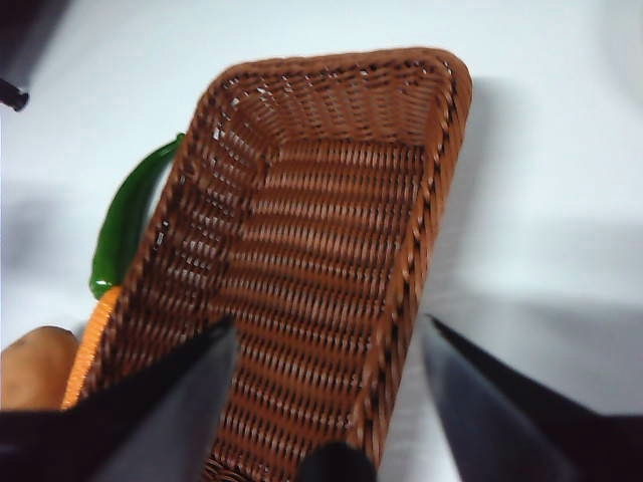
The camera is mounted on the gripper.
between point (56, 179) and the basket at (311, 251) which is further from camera Of point (56, 179) and the basket at (311, 251), the one farther from the camera is point (56, 179).
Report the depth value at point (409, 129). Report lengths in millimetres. Point (409, 129) is at a depth of 294mm.
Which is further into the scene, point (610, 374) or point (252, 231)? Checking point (610, 374) against point (252, 231), the farther from the camera turns out to be point (252, 231).
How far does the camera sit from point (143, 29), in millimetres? Point (143, 29) sits 531mm from the camera.
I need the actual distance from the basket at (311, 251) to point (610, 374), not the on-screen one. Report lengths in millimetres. A string stretched from the basket at (311, 251) to point (610, 374) would measure 179mm.
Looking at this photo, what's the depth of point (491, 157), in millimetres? In camera coordinates, point (491, 157) has a depth of 287mm.
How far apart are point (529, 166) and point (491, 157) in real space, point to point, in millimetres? The actual distance between point (529, 166) and point (491, 157) is close to 24mm.
